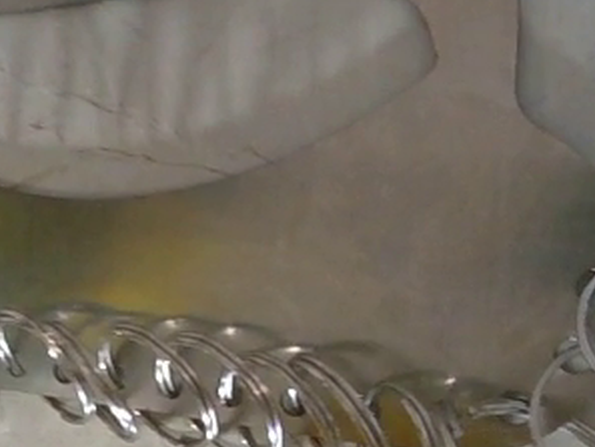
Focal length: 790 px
Question: Guess how far the spot at column 345, row 105 is from the lens. Answer in meters. Number only.
Answer: 0.111

Question: Which one is less deep in the scene, the spot at column 457, row 235 or the spot at column 15, row 75?
Answer: spot at column 457, row 235

Question: The spot at column 181, row 419 — depth? Answer in meters. Number only.
Answer: 0.120

